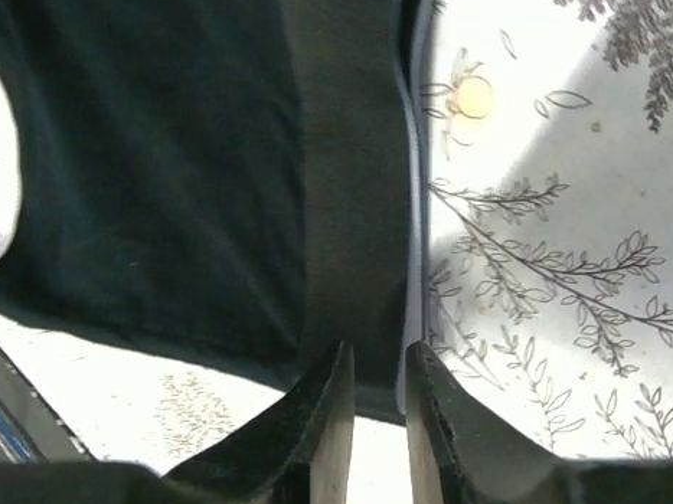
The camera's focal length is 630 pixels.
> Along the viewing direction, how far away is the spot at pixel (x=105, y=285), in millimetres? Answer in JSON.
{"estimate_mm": 211}
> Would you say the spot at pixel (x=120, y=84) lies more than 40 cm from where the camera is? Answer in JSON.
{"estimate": false}
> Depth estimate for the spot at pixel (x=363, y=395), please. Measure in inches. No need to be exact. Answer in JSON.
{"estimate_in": 7}
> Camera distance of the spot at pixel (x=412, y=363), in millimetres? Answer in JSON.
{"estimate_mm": 125}
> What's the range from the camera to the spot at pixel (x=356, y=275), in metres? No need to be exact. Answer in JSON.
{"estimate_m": 0.16}
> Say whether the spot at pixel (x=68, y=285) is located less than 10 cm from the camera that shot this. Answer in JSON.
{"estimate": false}
